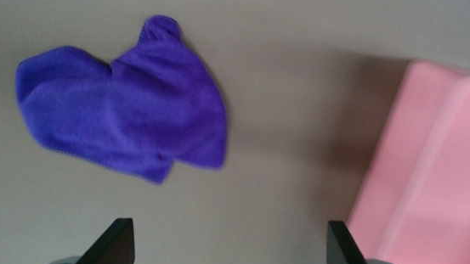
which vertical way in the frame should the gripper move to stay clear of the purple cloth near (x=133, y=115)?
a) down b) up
a
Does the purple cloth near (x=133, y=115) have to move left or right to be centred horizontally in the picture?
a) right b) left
a
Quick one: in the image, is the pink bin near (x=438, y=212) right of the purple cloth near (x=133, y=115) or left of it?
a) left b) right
b
